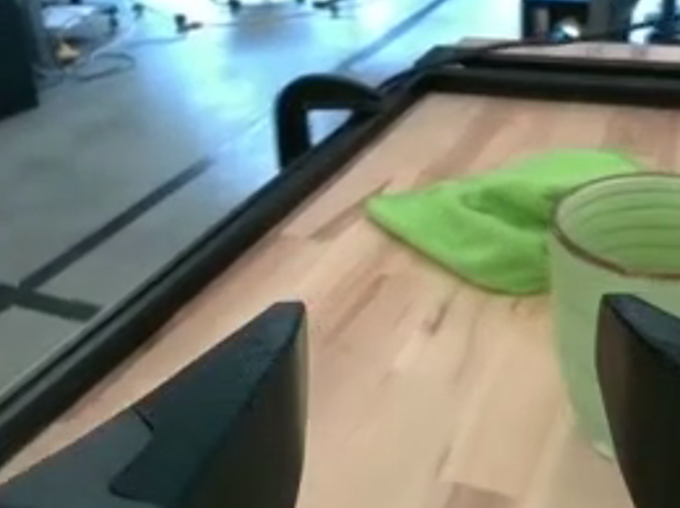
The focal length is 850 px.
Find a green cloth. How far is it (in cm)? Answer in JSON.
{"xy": [475, 220], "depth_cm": 51.0}
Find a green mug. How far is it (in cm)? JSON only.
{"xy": [665, 235], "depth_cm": 36.6}
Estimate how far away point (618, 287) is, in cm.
30.9
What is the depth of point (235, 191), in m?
2.655
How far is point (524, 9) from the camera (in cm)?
257.1
